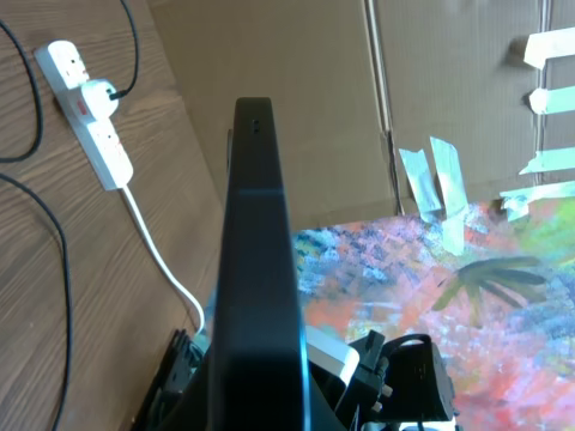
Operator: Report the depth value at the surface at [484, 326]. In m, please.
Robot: From the lens, the surface at [484, 326] is about 1.152 meters away.
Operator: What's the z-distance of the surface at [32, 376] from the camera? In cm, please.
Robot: Looking through the camera, the surface at [32, 376] is about 39.1 centimeters away.
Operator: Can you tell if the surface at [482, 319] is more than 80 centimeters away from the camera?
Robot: Yes.
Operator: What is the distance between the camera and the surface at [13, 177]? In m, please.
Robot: The surface at [13, 177] is at a depth of 0.410 meters.
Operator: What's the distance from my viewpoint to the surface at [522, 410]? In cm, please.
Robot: The distance from the camera to the surface at [522, 410] is 130.5 centimeters.
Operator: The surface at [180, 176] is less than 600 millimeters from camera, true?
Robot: No.
